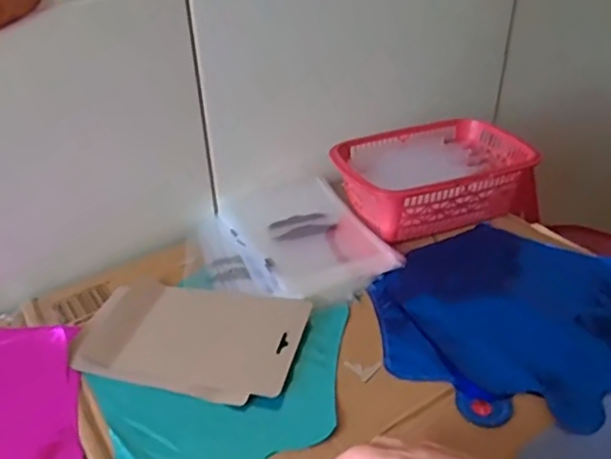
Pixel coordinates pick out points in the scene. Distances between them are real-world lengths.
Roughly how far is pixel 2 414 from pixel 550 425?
44.3 cm

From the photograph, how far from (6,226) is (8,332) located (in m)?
0.18

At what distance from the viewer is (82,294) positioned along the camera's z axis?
62.3 centimetres

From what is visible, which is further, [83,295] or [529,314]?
[83,295]

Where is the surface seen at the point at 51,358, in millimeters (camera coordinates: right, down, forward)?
(-226, 115, 541)

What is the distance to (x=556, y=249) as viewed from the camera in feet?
2.17

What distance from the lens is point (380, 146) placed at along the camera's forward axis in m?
0.75

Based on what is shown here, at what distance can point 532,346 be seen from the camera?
1.746 feet

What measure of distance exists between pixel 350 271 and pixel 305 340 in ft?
0.36

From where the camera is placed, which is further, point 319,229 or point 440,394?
point 319,229

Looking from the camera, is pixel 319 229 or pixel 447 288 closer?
pixel 447 288

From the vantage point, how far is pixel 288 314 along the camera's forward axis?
565 millimetres

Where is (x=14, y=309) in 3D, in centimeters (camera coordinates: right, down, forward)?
(-29.4, 8.0, 61.6)

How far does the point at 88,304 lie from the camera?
24.05 inches

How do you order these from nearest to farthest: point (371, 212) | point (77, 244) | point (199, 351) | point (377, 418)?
point (377, 418) < point (199, 351) < point (371, 212) < point (77, 244)

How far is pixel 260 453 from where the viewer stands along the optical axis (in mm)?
451

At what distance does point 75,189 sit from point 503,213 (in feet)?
1.67

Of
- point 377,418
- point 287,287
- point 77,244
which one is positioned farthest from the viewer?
point 77,244

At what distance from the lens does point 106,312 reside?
58.9 cm

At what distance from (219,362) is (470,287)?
258mm

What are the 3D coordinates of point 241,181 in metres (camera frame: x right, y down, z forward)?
(-0.092, -0.069, 0.873)

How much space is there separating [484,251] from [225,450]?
35.7cm

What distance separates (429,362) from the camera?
0.53 metres
